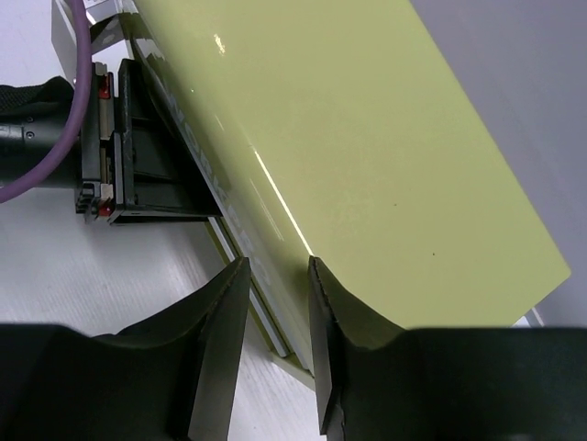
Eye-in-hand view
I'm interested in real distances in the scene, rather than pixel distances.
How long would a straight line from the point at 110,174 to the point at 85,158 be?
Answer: 1.5 centimetres
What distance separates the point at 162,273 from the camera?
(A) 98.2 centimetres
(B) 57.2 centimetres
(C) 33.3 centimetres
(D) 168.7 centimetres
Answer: C
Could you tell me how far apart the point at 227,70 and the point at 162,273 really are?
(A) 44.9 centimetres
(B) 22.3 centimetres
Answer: B
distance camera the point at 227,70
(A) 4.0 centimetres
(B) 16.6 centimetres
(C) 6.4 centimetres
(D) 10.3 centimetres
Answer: B
